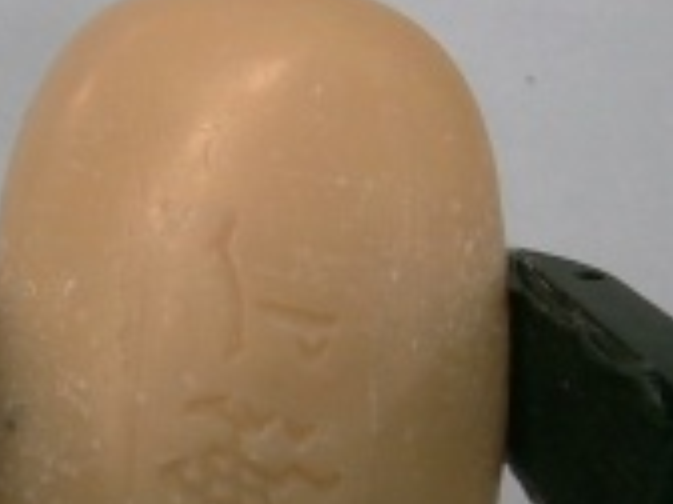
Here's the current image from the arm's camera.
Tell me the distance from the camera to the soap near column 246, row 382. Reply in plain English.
From the lens, the soap near column 246, row 382 is about 8.4 centimeters away.
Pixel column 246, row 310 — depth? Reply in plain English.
The camera is separated from pixel column 246, row 310 by 8.5 centimeters.
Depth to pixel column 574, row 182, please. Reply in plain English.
The camera's distance to pixel column 574, row 182 comes out to 18.8 centimeters.
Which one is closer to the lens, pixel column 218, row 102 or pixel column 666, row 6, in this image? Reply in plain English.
Comparing how far pixel column 218, row 102 and pixel column 666, row 6 are from the camera, the nearer is pixel column 218, row 102.
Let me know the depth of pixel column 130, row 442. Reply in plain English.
From the lens, pixel column 130, row 442 is about 8.2 centimeters away.
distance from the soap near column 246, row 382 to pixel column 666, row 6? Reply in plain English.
The real-world distance between the soap near column 246, row 382 and pixel column 666, row 6 is approximately 15.6 centimeters.
